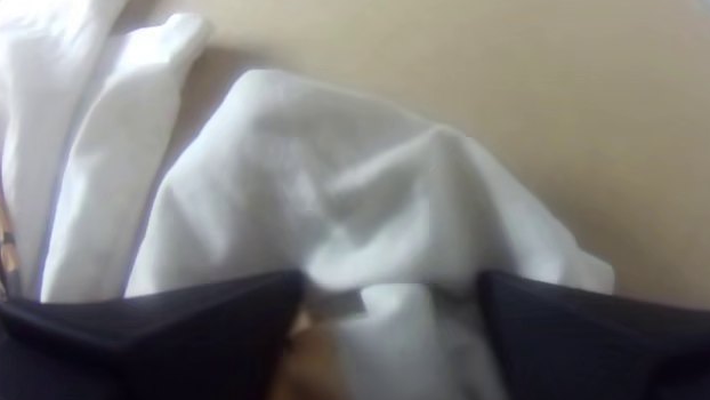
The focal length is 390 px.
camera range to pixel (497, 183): 9.9cm
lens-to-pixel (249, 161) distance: 9.9cm
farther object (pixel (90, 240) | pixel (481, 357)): pixel (90, 240)
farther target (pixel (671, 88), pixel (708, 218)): pixel (671, 88)
